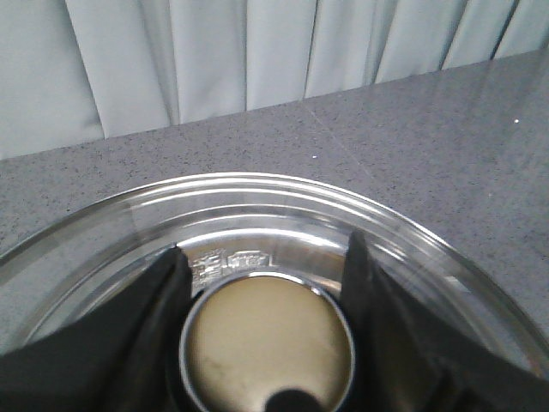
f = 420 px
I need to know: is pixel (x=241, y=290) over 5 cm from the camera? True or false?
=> True
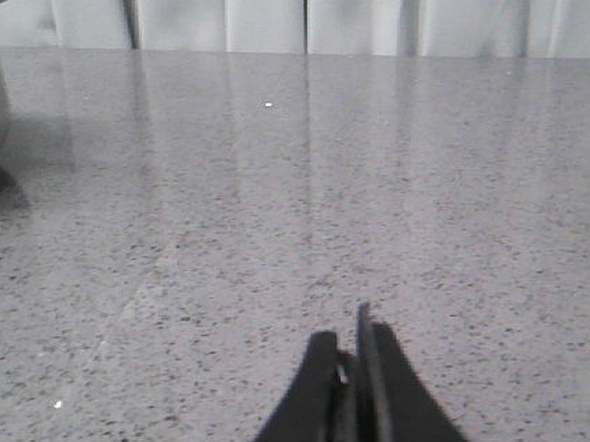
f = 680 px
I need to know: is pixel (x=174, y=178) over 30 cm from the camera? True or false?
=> True
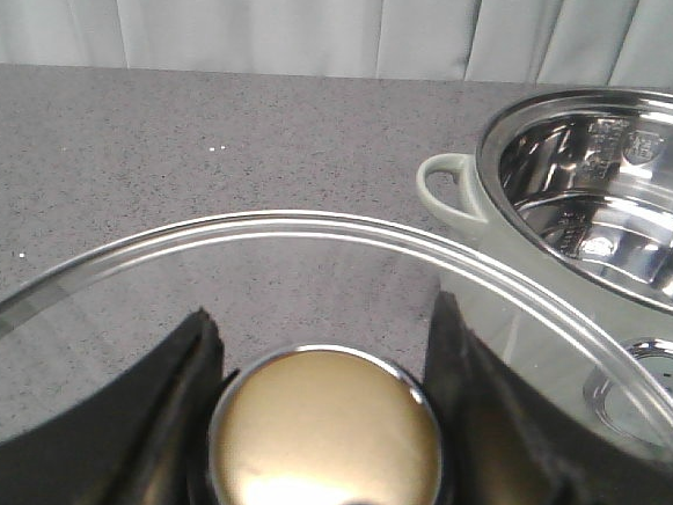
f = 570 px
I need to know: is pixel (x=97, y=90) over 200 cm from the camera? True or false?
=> False
